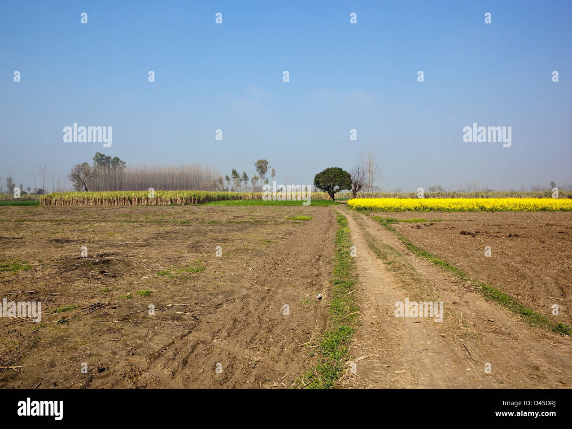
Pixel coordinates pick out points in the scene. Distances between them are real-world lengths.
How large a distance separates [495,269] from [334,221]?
1701cm

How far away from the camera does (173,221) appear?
78.4 feet

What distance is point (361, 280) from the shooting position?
26.4 feet

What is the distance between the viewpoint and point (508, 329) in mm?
5069

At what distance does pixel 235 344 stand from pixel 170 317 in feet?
5.01

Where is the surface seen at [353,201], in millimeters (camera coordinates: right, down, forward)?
(9821, -1831, 45135)

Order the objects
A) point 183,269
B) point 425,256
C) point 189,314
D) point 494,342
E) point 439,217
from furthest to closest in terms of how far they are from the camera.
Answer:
point 439,217 → point 425,256 → point 183,269 → point 189,314 → point 494,342

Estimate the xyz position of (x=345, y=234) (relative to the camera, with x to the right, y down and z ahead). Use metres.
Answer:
(3.21, 1.06, 16.85)

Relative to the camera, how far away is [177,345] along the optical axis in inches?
182

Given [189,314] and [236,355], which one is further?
[189,314]

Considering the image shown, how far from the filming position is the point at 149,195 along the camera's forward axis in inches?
2177

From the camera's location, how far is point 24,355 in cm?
420

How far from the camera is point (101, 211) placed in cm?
3661

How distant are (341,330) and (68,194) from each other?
211ft

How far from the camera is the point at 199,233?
17.1 metres

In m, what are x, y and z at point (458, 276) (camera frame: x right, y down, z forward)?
(4.50, 1.62, 8.13)

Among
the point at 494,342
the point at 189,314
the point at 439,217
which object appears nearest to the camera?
the point at 494,342

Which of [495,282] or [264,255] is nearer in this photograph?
[495,282]

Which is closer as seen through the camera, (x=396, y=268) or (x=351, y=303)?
(x=351, y=303)

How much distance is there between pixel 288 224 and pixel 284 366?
18.9 meters

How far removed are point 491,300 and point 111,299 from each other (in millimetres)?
7779

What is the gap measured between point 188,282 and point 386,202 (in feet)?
111
